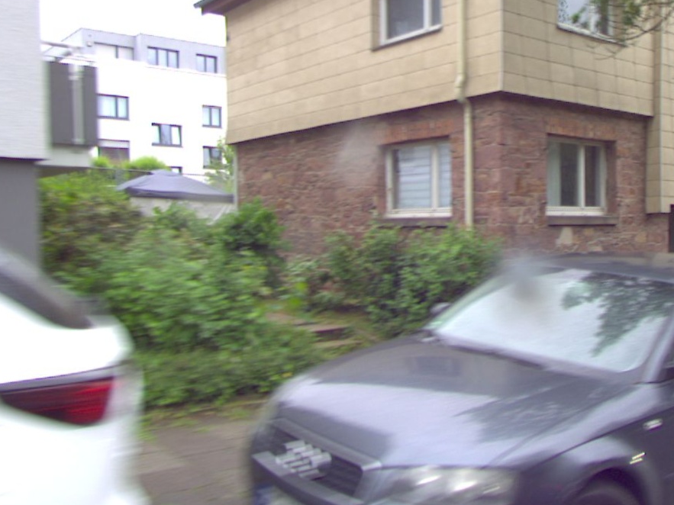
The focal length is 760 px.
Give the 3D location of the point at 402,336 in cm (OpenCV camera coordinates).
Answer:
(35, 43, 395)

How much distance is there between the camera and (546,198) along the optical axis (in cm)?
1171

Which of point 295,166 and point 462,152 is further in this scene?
point 295,166

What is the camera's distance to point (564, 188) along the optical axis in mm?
11972

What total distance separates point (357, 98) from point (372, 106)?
474mm

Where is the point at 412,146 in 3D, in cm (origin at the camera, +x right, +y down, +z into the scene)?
(126, -168, 1249)

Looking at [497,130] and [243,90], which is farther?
[243,90]

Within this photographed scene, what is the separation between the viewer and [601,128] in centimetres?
1170

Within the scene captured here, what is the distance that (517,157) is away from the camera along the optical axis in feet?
34.7

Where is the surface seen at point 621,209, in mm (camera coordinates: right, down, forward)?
(4709, -691, 12106)

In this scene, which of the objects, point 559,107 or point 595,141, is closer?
point 559,107

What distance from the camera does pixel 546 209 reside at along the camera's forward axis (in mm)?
10962

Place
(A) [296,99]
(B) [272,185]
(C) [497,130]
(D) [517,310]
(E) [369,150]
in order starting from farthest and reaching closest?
(B) [272,185] > (A) [296,99] > (E) [369,150] > (C) [497,130] > (D) [517,310]

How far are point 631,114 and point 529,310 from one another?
884cm

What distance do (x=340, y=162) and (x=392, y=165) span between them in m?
1.22

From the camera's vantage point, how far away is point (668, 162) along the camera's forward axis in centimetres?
1235

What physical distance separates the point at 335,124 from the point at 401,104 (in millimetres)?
2130

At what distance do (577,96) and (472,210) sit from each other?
2.37 meters

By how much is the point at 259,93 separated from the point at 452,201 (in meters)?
5.97

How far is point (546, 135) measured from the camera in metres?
10.9

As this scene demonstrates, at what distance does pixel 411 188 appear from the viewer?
41.1 feet

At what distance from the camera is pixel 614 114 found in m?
11.9

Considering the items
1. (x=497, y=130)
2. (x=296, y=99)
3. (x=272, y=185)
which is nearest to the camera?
(x=497, y=130)
